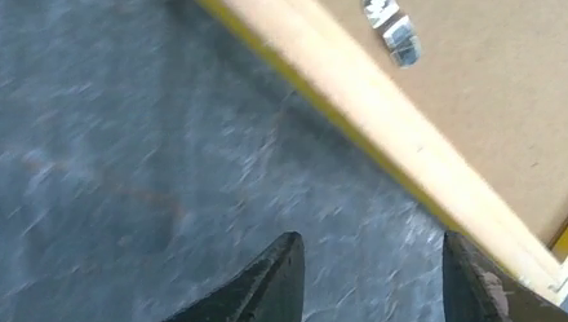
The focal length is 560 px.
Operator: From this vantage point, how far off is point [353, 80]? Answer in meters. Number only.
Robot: 0.135
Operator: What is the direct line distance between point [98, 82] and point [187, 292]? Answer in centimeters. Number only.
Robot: 6.0
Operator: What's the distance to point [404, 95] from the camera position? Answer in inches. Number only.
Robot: 6.0
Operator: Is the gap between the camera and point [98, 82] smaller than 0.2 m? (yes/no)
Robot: Yes.
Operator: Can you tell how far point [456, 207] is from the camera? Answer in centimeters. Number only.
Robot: 16.0
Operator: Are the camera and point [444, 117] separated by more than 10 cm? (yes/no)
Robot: Yes.
